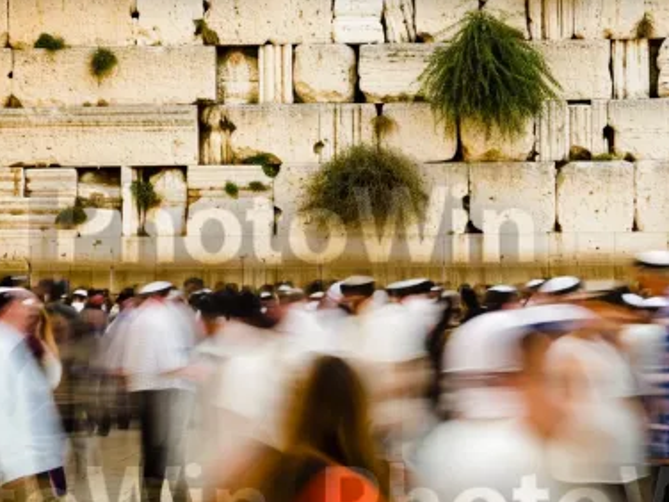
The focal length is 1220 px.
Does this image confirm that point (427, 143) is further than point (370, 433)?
Yes

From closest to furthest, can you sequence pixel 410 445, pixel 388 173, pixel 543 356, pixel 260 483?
pixel 260 483 → pixel 543 356 → pixel 410 445 → pixel 388 173

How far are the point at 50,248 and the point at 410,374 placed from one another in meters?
7.58

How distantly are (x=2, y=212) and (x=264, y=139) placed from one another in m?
2.93

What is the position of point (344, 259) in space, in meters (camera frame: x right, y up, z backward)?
(0.10, -0.08, -12.82)

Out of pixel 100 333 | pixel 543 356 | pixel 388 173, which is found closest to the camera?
pixel 543 356

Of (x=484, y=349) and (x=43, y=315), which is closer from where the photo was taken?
(x=484, y=349)

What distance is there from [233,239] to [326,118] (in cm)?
162

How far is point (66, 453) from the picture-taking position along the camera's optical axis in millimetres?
8532

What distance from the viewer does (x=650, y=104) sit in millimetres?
12942

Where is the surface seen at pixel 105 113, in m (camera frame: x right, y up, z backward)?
(-2.47, 1.49, -13.12)

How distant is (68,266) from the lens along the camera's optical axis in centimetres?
1302

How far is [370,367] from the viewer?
20.0ft

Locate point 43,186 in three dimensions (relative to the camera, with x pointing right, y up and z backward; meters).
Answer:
(-3.14, 0.70, -13.10)

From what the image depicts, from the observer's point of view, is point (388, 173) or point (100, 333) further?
point (388, 173)

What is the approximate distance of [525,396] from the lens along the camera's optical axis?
11.2 feet

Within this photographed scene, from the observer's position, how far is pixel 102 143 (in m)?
13.1

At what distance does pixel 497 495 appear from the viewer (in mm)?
3137

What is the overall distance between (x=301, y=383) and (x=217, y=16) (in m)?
10.8

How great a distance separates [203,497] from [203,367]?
172 cm

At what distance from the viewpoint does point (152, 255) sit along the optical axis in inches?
511

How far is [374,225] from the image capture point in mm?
12791

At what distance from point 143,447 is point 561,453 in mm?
3919
